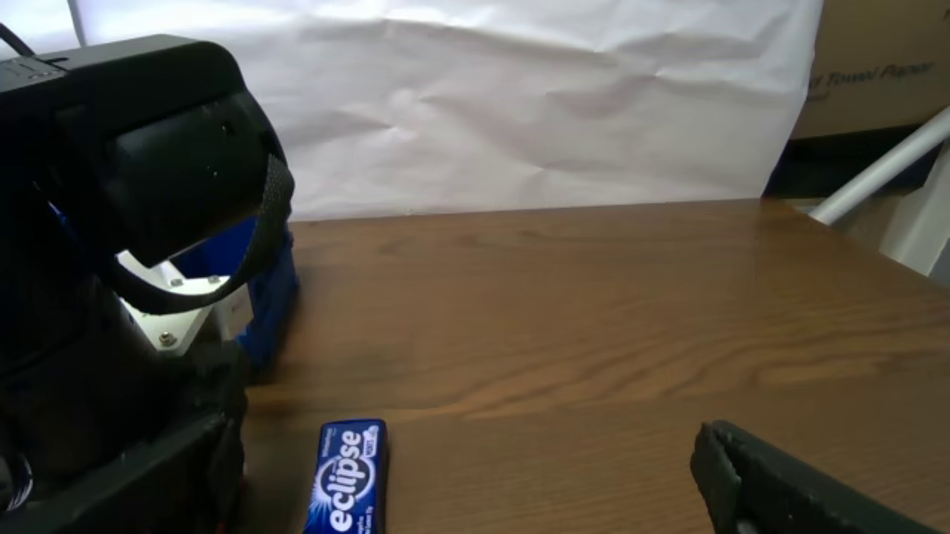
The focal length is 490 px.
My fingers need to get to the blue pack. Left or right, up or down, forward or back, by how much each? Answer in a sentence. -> Relative to the gripper's fingertips, the blue pack is positioned 67 millimetres left, 148 millimetres down and 92 millimetres forward.
